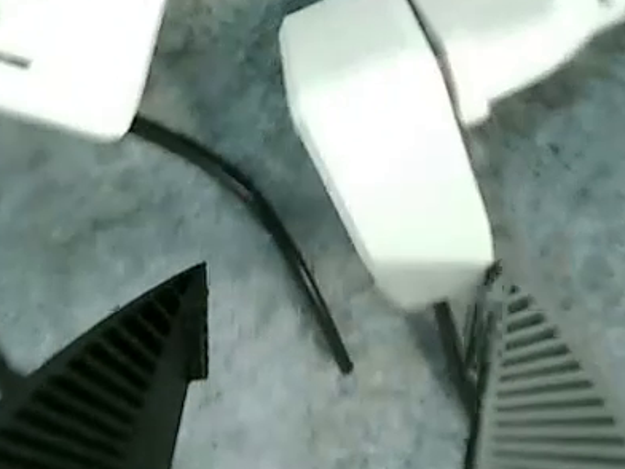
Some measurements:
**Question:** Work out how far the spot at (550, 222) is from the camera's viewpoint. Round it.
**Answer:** It's roughly 15 centimetres from the lens.

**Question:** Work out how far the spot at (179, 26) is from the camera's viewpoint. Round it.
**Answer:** It's roughly 12 centimetres from the lens.

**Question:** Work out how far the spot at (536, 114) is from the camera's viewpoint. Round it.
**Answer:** It's roughly 14 centimetres from the lens.

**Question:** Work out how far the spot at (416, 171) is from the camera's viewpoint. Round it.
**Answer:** It's roughly 10 centimetres from the lens.

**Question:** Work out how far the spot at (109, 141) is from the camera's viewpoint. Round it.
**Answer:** It's roughly 13 centimetres from the lens.

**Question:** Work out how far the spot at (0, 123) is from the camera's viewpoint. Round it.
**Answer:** It's roughly 13 centimetres from the lens.

